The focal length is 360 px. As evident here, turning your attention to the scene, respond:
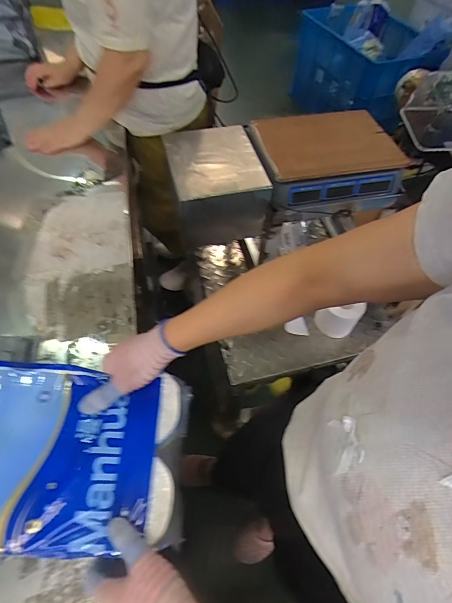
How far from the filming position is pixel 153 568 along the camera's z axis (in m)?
0.34

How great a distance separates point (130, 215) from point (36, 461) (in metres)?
0.56

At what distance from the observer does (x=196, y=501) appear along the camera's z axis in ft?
3.71

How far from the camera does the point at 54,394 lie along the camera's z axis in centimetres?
45.2

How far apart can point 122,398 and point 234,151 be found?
24.70 inches

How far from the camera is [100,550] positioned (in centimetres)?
37.1

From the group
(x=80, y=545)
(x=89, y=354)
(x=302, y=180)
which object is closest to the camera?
(x=80, y=545)

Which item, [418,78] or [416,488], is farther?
[418,78]

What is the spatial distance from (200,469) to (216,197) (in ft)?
2.98

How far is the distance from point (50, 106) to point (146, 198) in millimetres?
394

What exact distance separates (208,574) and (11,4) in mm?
1783

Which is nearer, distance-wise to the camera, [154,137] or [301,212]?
[301,212]

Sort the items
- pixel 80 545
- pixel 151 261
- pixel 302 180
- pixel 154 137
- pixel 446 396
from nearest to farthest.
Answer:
pixel 446 396
pixel 80 545
pixel 302 180
pixel 154 137
pixel 151 261

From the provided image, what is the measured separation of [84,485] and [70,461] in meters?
0.03

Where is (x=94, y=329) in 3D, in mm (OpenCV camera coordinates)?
(-235, 50, 638)

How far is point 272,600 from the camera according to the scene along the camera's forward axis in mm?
998

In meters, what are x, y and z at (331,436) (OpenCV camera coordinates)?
(0.078, 0.099, 0.263)

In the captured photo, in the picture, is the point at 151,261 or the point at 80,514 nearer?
the point at 80,514

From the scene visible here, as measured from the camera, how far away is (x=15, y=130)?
40.12 inches

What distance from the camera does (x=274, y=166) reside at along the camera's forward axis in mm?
791

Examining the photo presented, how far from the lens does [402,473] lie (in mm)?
218

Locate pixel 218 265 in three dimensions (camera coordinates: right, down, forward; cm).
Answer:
(-2.3, -11.3, 112.8)

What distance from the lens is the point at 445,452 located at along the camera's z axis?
0.20m
